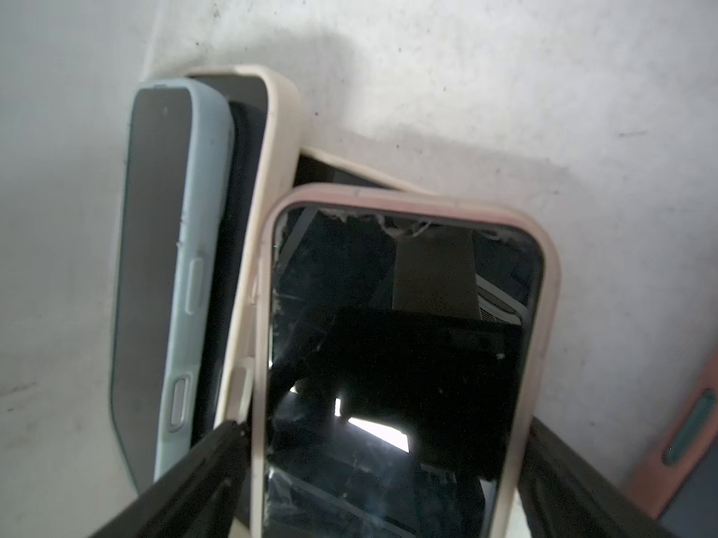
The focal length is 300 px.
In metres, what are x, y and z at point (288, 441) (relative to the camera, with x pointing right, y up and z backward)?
(-0.021, -0.049, -0.095)

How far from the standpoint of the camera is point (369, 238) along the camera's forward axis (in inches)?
3.18

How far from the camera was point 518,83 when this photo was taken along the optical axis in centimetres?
8.0

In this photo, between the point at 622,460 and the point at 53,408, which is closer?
the point at 622,460

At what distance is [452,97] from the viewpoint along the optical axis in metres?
0.088

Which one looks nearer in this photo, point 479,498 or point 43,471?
point 479,498

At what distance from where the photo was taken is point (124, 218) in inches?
5.21

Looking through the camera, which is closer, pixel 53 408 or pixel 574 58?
pixel 574 58

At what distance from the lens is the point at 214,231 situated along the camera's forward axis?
0.098 m

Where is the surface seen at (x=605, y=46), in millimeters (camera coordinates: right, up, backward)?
(61, 52, -71)

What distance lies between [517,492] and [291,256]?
0.313 feet

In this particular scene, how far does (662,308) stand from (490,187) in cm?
5.2

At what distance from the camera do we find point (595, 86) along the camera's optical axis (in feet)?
0.239

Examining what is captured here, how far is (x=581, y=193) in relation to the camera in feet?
0.255

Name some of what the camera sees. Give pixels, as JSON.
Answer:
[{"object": "pale-pink-cased phone", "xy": [396, 327]}, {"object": "blue-cased phone", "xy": [154, 279]}]

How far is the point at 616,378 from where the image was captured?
80 millimetres

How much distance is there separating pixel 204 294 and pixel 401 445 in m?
0.076

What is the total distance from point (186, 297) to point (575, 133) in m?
0.123
